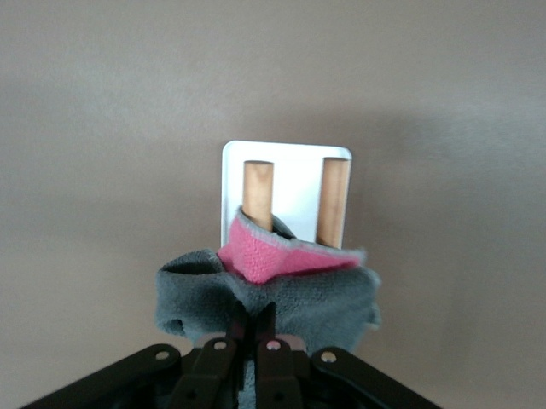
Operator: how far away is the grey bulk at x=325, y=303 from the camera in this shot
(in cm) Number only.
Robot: 16.3
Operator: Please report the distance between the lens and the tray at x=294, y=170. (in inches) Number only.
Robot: 10.9
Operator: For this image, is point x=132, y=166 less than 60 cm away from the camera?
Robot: yes
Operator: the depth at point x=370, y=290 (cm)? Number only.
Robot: 16.9
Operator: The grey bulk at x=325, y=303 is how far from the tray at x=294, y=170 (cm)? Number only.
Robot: 13.9
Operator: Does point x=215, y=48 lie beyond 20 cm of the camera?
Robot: yes
